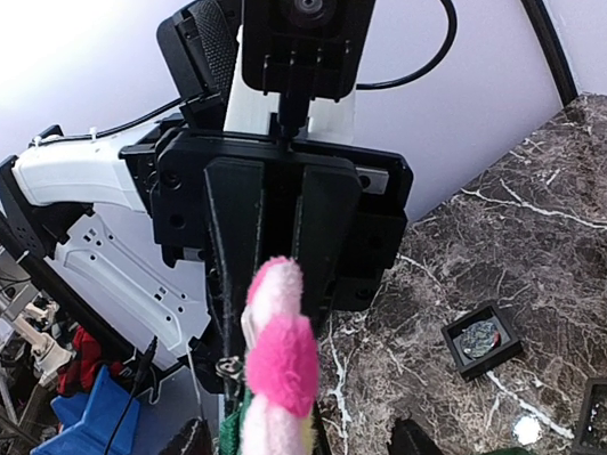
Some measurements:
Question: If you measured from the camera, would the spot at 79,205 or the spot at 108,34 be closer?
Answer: the spot at 79,205

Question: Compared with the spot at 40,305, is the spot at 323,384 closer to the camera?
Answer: yes

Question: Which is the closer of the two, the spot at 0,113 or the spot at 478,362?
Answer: the spot at 478,362

